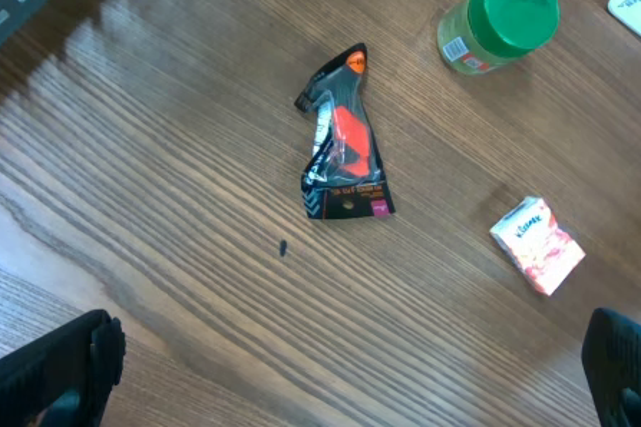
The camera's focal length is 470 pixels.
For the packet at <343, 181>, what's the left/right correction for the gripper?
0.7 centimeters to the left
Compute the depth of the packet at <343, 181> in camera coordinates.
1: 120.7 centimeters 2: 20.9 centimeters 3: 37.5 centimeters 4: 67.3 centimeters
3
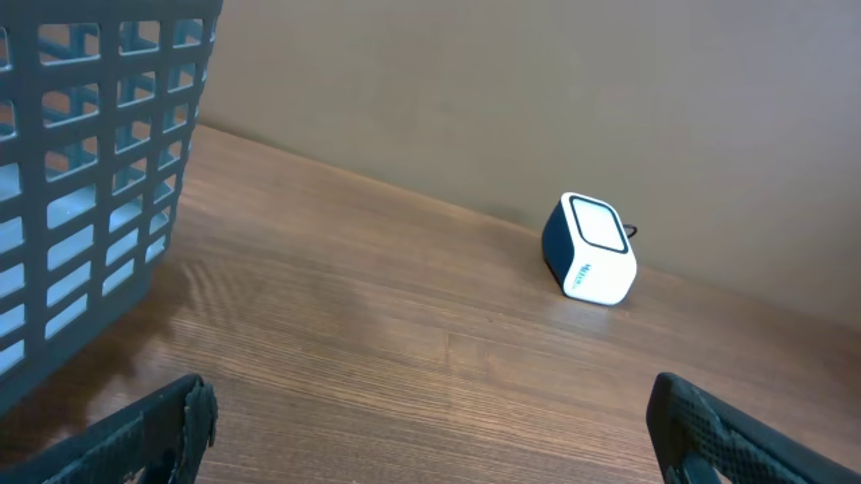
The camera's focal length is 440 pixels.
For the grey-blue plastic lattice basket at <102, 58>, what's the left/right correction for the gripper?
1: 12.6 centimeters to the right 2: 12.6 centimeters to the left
2
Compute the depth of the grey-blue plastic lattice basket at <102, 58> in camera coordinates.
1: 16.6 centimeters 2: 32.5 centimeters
1
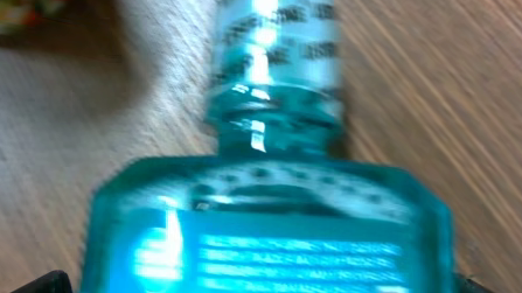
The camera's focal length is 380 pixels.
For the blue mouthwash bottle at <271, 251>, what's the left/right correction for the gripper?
0.3 centimeters to the right
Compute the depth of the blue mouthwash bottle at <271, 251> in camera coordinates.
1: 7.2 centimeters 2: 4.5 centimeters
1
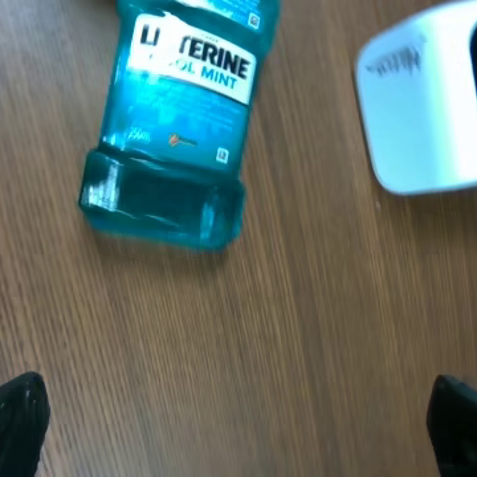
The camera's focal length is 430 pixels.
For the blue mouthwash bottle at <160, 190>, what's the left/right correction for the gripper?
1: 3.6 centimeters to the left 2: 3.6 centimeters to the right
1
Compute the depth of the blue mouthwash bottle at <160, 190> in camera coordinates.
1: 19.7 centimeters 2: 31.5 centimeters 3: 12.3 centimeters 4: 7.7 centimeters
1
